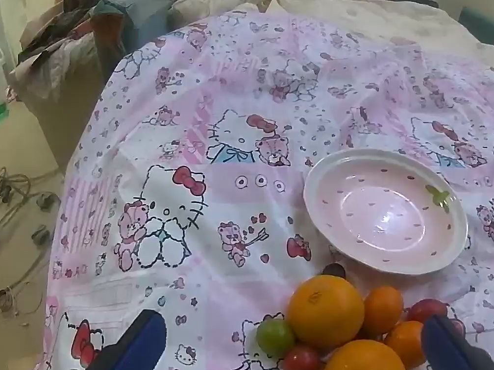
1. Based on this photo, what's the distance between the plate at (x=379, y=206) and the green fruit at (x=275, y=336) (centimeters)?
21.3 cm
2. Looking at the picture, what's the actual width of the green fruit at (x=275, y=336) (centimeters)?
3.1 cm
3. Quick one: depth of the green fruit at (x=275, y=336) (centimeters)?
22.3 cm
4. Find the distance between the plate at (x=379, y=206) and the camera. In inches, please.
14.2 in
